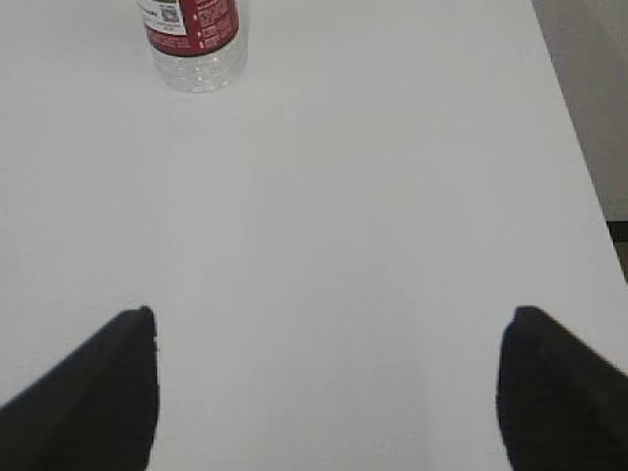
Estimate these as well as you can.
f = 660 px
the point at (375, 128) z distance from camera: 42.8 cm.
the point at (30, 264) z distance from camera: 37.7 cm.
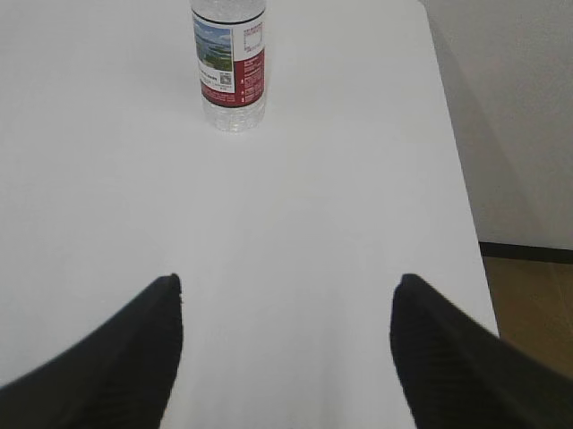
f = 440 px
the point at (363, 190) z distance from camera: 41.6 cm.
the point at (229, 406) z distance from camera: 28.9 cm.
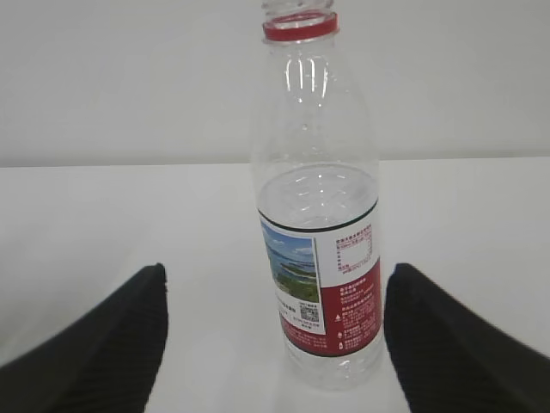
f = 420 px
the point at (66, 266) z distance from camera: 40.4 cm.
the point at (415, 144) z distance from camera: 49.4 cm.
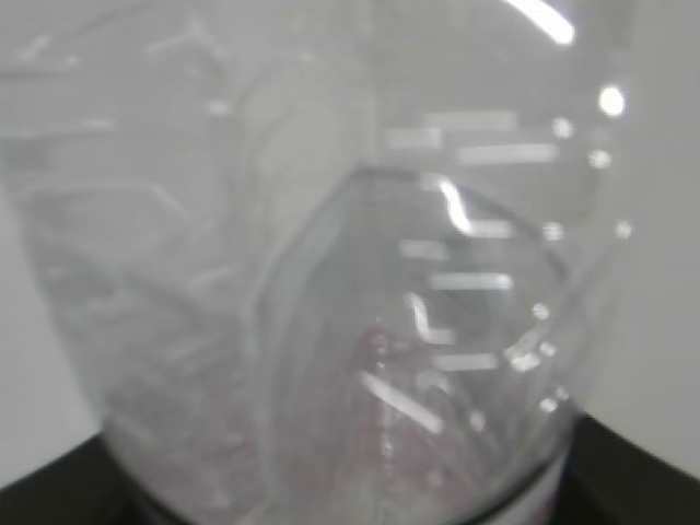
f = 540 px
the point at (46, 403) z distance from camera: 23.9 cm.
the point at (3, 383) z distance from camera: 22.9 cm.
